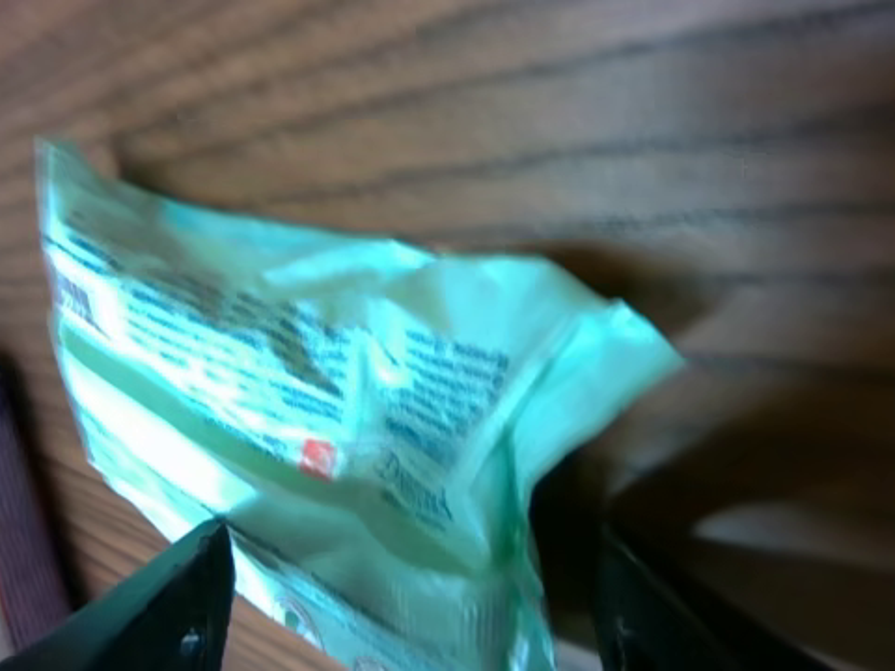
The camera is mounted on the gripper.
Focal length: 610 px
the green packet target offset from the fingertips: Left: 0.4 in / up: 0.9 in / forward: 0.4 in
